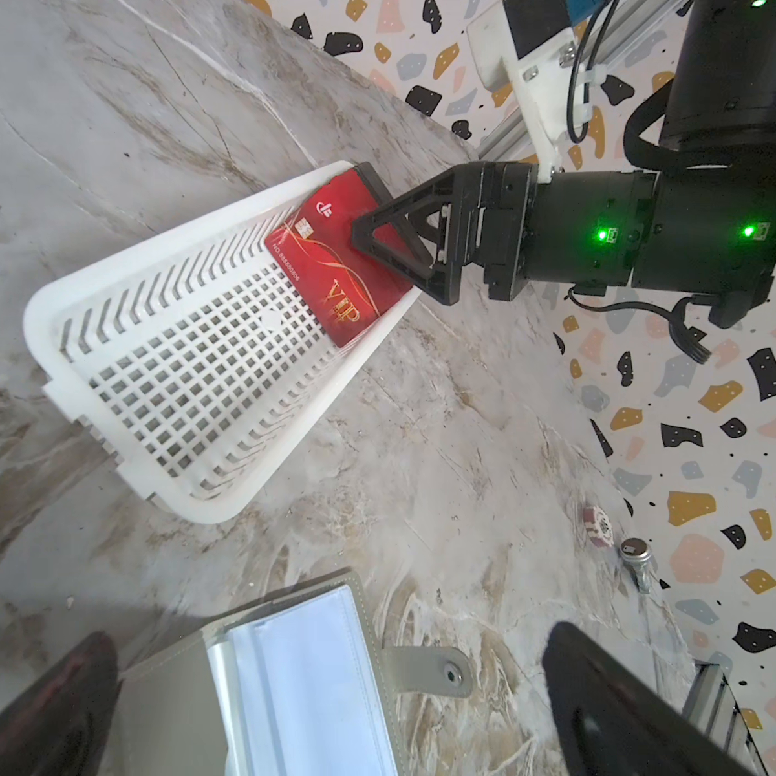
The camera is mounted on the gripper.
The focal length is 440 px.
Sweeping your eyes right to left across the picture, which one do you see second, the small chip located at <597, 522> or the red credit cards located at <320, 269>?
the red credit cards
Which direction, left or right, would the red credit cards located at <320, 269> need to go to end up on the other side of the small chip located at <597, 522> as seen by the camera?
right
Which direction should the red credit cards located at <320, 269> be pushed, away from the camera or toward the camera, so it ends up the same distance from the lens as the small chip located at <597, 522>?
away from the camera
